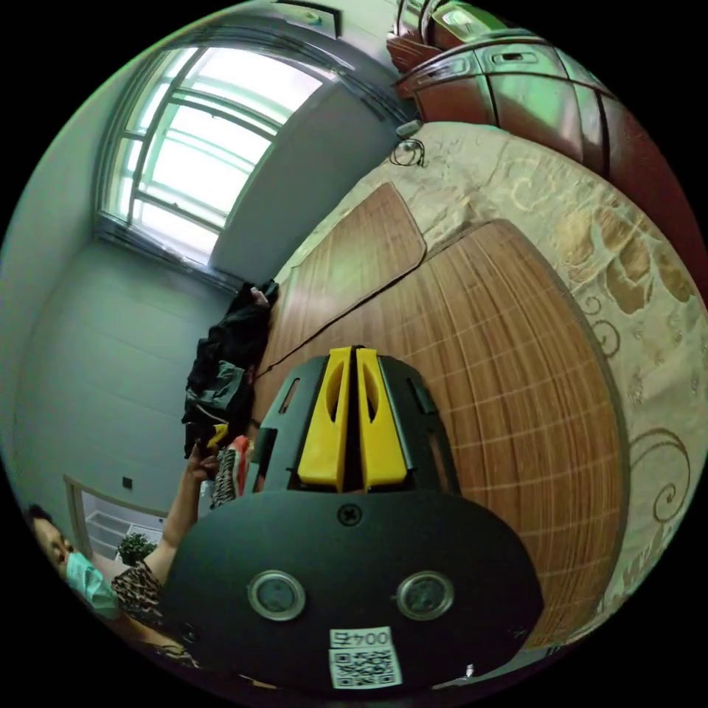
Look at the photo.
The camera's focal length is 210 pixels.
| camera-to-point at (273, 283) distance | 5.3 ft |
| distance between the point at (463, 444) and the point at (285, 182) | 8.8 ft |
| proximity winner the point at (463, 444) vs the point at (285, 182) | the point at (463, 444) |
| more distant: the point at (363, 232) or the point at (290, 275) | the point at (290, 275) |
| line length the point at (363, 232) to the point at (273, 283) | 3.5 ft |
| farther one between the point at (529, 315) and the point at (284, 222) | the point at (284, 222) |
